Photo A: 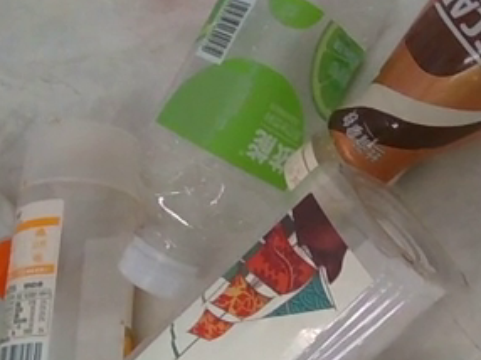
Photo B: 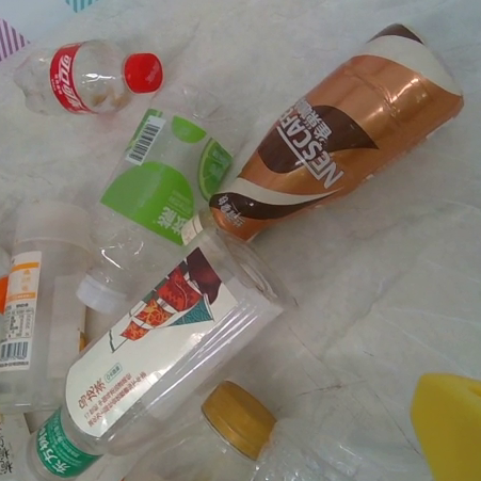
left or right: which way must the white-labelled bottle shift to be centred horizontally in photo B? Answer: right
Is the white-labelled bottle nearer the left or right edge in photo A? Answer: left
